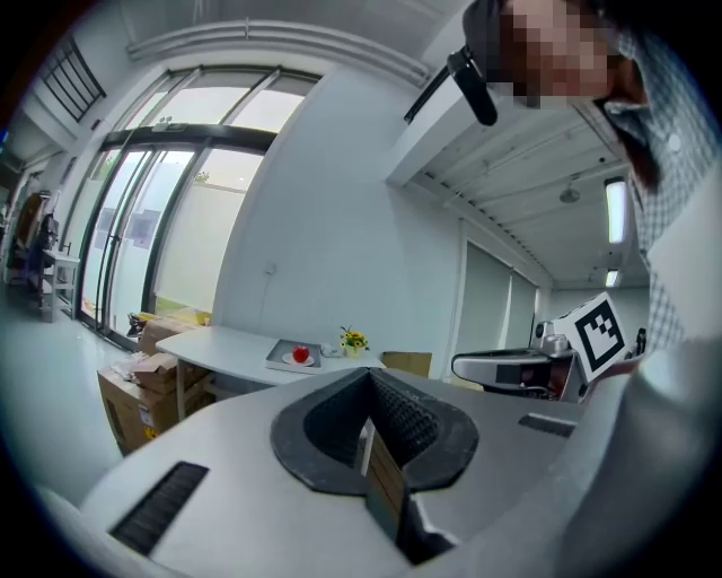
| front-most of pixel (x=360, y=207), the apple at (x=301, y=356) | apple at (x=301, y=356) |
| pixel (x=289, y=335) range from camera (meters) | 1.22 |
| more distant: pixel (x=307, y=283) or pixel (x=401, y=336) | pixel (x=401, y=336) |
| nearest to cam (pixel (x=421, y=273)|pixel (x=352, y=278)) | pixel (x=352, y=278) |
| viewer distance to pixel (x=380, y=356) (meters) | 1.47 |
